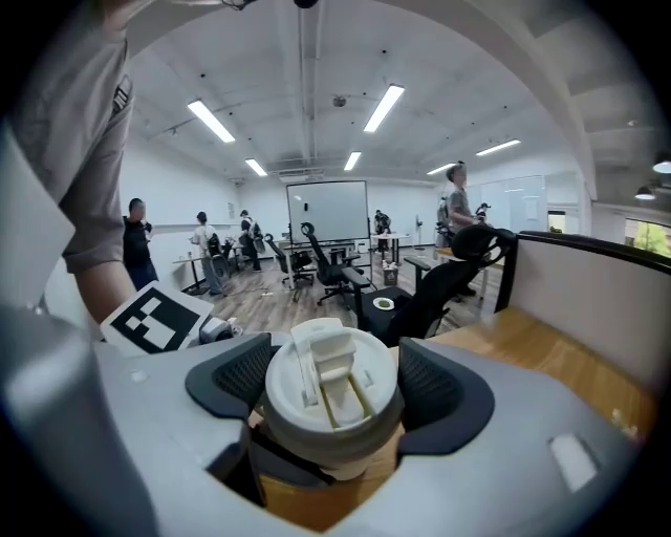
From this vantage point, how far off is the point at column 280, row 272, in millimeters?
approx. 4100 millimeters
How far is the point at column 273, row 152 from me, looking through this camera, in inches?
approx. 159.8 inches
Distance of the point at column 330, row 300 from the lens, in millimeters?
approx. 2372 millimeters
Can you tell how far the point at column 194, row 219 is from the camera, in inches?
approx. 125.0 inches
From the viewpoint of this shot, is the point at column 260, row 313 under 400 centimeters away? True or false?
true
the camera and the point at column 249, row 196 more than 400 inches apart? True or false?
false
